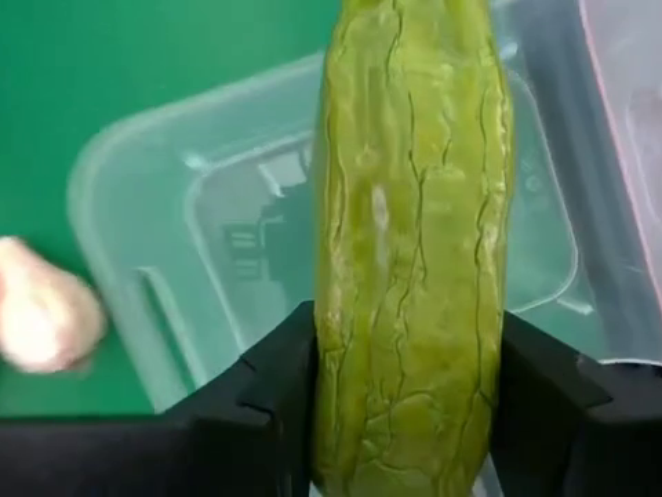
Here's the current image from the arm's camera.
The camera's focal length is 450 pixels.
camera depth of the spot at pixel (339, 151): 8 centimetres
the spot at pixel (304, 211)/the spot at pixel (502, 468) farther from lens: the spot at pixel (304, 211)
the spot at pixel (370, 420) depth (from camera): 8 centimetres
the spot at pixel (339, 151) to the spot at pixel (254, 234) straight line: 15 centimetres
